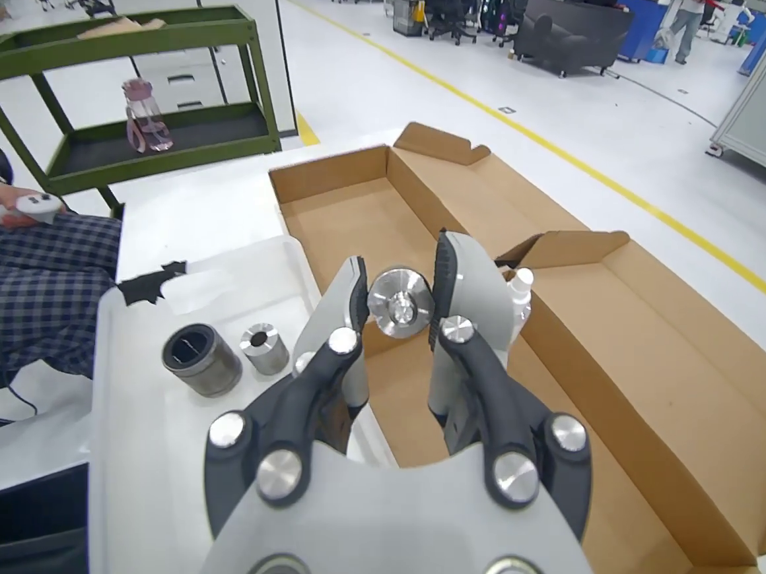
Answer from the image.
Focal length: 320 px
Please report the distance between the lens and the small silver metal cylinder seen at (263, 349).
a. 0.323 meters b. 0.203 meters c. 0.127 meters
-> a
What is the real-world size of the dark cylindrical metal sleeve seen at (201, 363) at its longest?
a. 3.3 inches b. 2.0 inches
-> a
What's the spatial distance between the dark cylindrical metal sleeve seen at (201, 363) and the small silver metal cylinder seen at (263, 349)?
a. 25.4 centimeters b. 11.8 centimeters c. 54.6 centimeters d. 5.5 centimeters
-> d
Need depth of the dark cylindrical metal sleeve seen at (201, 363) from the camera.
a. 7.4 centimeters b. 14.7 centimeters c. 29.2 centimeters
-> c
